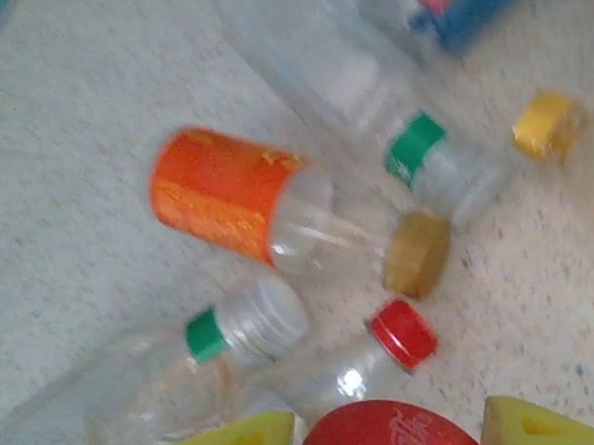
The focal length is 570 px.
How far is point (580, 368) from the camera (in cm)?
25.2
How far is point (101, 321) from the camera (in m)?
0.35
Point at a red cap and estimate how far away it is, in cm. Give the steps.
Position in the image: (396, 324)
Endpoints: (381, 307), (427, 358)
Size in the image = sqrt((427 - 381)^2 + (358 - 307)^2) = 69 px
Actual size ≈ 2.9 cm
Distance from the camera = focal length * actual size / size in the image = 570 * 2.9 / 69 = 24.0 cm
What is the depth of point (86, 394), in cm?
27.1
